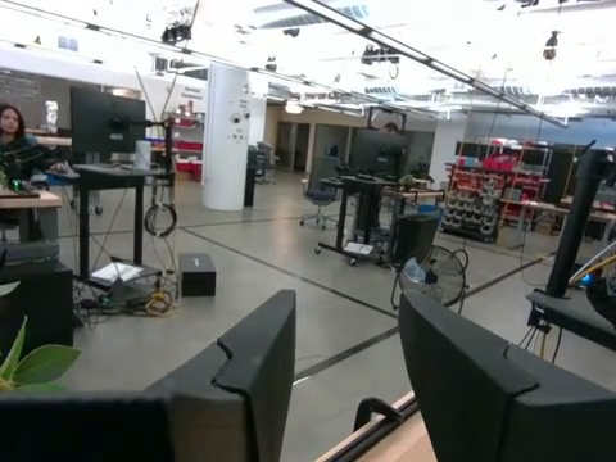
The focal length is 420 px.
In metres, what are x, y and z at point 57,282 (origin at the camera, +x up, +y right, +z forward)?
(-0.291, -1.405, 2.319)

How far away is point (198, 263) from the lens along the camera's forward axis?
3.388m

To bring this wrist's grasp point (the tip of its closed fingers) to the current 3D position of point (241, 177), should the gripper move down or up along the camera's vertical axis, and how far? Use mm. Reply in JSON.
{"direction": "up", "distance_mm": 703}

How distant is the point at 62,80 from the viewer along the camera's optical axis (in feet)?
15.003

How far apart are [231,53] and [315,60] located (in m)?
1.050

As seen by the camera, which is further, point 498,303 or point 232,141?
point 232,141

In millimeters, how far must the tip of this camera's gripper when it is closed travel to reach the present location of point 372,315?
3041

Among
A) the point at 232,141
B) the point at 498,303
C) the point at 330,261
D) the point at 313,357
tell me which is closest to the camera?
the point at 313,357

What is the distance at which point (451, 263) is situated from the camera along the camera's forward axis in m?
3.790

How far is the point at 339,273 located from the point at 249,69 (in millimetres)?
2976

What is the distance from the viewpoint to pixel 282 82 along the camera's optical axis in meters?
5.486

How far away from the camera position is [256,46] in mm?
5207

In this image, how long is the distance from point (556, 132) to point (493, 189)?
3.417ft

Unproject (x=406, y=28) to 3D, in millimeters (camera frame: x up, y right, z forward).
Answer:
(2234, 1085, 4573)

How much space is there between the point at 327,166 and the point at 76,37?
121.88 inches

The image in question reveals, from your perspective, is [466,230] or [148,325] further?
[466,230]

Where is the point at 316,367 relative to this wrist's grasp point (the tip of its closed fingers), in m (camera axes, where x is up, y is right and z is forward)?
(-0.750, 0.036, 2.225)

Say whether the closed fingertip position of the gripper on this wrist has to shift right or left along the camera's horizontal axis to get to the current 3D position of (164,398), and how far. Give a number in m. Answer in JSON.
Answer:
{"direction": "left", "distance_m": 0.023}

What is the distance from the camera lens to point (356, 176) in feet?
13.950

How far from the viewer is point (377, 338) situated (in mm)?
2704

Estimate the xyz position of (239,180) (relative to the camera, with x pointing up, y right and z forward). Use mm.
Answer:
(649, -876, 5330)

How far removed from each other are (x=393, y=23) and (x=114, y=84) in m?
3.222

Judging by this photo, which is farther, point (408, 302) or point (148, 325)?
point (148, 325)

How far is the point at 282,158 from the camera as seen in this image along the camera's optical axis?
19.298ft

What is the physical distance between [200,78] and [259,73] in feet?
2.477

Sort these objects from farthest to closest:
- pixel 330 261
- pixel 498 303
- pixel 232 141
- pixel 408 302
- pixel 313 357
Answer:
pixel 232 141
pixel 330 261
pixel 498 303
pixel 313 357
pixel 408 302

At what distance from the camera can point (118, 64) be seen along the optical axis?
15.812 feet
